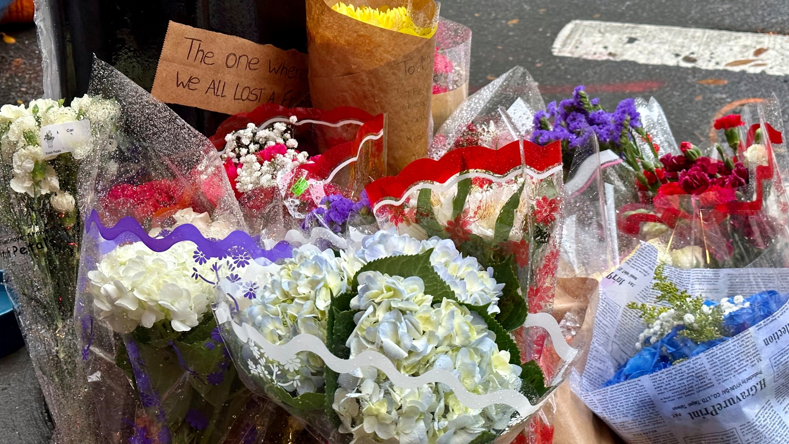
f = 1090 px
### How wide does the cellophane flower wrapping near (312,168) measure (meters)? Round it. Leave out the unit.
0.2

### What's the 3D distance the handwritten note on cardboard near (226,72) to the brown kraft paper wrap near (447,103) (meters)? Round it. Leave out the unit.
0.4

